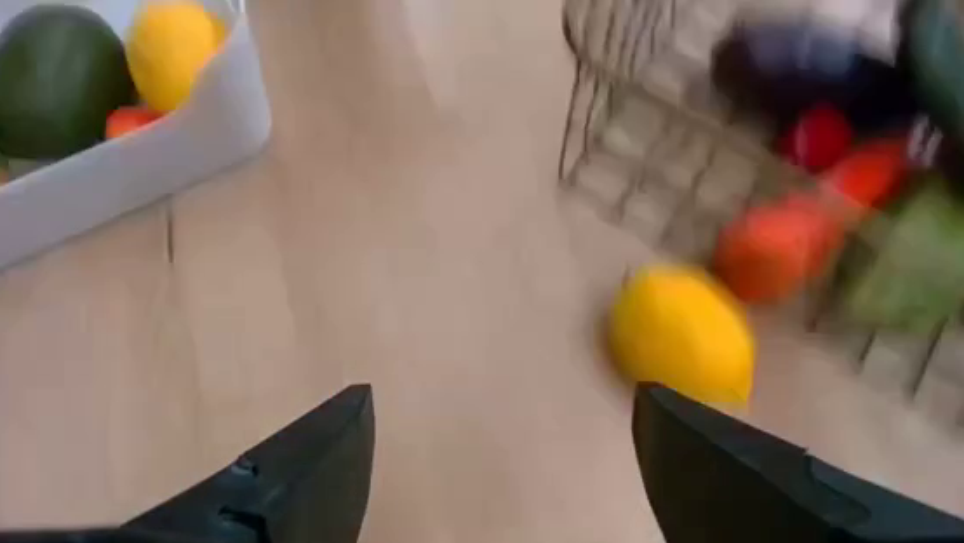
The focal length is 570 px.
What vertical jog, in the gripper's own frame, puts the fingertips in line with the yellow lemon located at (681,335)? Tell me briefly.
You'd move 0.036 m down.
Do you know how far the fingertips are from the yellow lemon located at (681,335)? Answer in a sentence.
The distance separating the yellow lemon located at (681,335) from the fingertips is 0.153 m.
